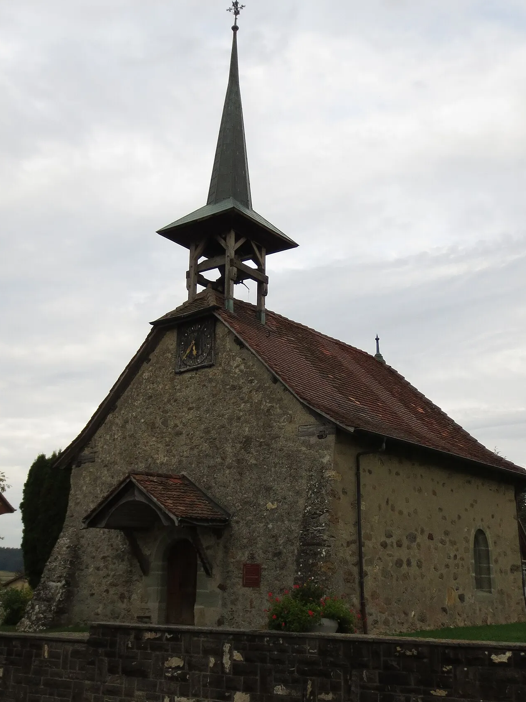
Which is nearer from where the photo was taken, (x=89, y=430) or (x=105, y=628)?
(x=105, y=628)

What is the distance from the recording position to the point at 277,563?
50.7 feet

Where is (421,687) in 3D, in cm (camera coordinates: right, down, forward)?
(162, 346, 808)

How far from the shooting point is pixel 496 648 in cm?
780

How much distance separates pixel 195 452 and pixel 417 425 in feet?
20.6

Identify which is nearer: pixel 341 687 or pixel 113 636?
pixel 341 687

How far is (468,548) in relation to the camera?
20.1 m

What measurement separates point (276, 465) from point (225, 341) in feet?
11.0

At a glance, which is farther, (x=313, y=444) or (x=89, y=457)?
(x=89, y=457)

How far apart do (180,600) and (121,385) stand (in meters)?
5.56

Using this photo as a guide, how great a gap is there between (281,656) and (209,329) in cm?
1034

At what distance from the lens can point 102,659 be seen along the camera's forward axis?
10064mm

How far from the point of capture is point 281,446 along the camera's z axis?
16246mm

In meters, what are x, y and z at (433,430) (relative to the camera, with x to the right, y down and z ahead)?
(4.62, 2.16, 21.33)

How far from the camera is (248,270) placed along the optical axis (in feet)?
66.3

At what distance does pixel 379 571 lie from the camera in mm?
16066

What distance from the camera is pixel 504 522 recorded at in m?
22.7

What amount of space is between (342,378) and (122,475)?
6.11 meters

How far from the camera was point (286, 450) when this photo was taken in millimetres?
16142

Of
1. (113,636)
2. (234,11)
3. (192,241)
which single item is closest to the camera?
(113,636)

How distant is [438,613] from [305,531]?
509 centimetres

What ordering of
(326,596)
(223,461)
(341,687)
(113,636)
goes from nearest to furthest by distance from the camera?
(341,687)
(113,636)
(326,596)
(223,461)

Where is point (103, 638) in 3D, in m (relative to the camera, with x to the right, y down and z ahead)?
(-2.11, 3.78, 10.17)
